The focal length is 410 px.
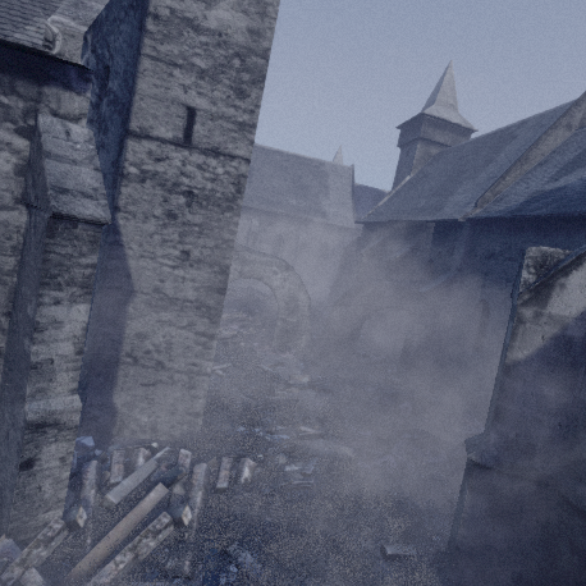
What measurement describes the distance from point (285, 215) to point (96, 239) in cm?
3128

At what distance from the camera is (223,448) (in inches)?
361

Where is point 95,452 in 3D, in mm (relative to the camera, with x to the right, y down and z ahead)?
(-3935, 3171, 8702)

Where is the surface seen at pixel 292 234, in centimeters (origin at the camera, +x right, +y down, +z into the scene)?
(3, -529, 3653)

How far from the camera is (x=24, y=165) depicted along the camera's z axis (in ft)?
20.3

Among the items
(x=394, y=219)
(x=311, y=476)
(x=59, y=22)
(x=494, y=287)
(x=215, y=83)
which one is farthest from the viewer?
(x=394, y=219)

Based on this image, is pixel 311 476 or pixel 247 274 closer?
pixel 311 476

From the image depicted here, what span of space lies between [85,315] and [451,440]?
31.7ft

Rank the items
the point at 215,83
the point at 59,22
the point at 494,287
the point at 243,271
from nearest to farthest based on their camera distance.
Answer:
the point at 59,22
the point at 215,83
the point at 494,287
the point at 243,271

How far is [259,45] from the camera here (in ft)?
28.1

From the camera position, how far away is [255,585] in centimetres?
587

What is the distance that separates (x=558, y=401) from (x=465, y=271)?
1128cm

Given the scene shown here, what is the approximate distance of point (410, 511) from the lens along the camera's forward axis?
846 centimetres

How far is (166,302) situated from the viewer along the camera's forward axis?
920 cm

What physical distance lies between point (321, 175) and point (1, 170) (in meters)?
34.9

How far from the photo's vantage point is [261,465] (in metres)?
8.55

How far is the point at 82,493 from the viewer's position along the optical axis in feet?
22.7

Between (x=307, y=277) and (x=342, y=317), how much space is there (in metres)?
20.1

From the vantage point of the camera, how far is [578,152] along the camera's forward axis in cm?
1409

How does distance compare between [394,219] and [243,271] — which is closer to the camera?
[243,271]

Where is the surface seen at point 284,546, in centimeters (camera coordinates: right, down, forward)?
(-11, 394, 663)

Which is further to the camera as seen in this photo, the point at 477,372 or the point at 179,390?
the point at 477,372

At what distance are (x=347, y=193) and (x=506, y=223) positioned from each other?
25.6 meters
